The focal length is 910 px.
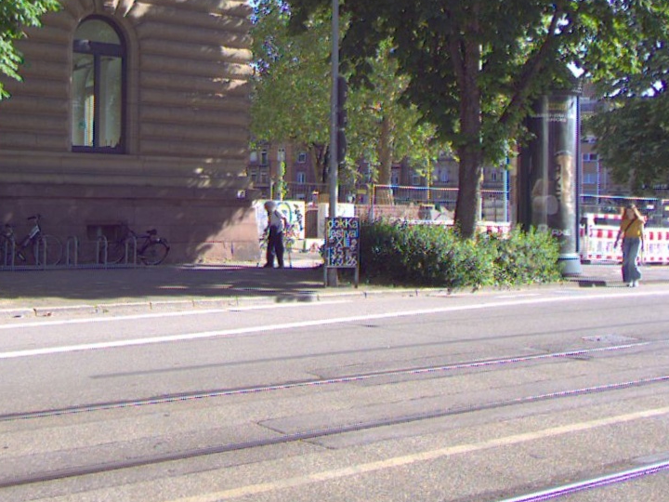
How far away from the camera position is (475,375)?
842 centimetres

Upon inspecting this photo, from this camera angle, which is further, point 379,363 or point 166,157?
point 166,157

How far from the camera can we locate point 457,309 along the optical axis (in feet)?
44.6

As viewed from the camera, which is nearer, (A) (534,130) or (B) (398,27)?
(B) (398,27)

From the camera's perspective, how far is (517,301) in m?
14.9

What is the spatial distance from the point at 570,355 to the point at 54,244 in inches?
492

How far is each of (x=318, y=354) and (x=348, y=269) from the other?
324 inches

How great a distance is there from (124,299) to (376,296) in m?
4.18

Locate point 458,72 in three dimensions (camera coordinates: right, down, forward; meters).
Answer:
(2.51, -3.62, 19.95)

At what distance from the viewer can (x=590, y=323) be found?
12.3 metres

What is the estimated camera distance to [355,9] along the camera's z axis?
65.0ft

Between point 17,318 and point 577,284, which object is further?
point 577,284

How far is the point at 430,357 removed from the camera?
30.3 ft

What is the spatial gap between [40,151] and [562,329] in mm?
11985

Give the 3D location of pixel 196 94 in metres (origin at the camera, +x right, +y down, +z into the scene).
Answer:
(-3.31, -3.61, 21.65)

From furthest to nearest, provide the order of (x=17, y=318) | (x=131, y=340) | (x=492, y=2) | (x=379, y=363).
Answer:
(x=492, y=2) > (x=17, y=318) > (x=131, y=340) > (x=379, y=363)

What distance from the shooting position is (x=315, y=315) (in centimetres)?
1223

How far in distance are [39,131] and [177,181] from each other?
3.63m

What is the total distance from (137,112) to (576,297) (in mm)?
10345

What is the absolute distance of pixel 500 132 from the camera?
20.2 meters

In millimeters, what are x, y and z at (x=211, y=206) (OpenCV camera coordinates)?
(-3008, -1016, 22024)

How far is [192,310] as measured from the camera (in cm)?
1235

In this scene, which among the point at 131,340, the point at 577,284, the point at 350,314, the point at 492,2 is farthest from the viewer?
the point at 492,2
